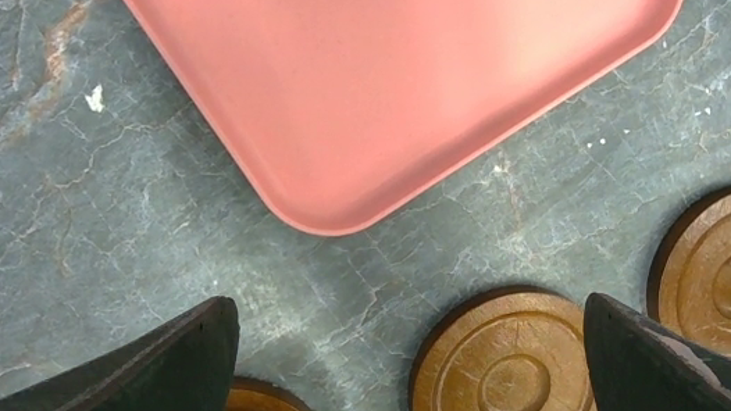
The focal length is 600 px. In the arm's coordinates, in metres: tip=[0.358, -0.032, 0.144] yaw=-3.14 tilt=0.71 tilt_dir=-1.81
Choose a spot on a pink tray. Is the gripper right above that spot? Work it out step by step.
Pink tray: at (374, 27)
Spot straight below the gripper: (354, 223)
Error right in the image ≈ 0.011 m
Error up in the image ≈ 0.084 m
Image right, in the arm's axes = (cos(yaw), sin(yaw)) = (cos(-3.14), sin(-3.14)) = (-1.000, -0.002)
Image up, in the arm's axes = (-sin(yaw), cos(yaw)) = (0.002, -1.000)
Move = error right × image right + error up × image up = 0.011 × (-1.000, -0.002) + 0.084 × (0.002, -1.000) = (-0.011, -0.084) m
New position = tip + move = (0.358, -0.032) + (-0.011, -0.084) = (0.347, -0.116) m
Distance to move = √((-0.011)² + (-0.084)²) = 0.085 m
Lined up (within 0.02 m)? 0.085 ≥ 0.02, so no
